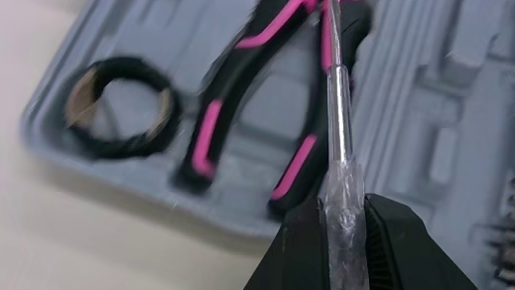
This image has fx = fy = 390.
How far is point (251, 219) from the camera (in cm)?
13.4
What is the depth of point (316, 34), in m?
0.169
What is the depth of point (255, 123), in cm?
15.3
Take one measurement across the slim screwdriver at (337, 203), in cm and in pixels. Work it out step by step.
Actual size ≈ 1.0 cm
Opposite edges: (323, 204), (363, 202)
Size in pixels = √((363 − 323)² + (204 − 202)²) = 40 px
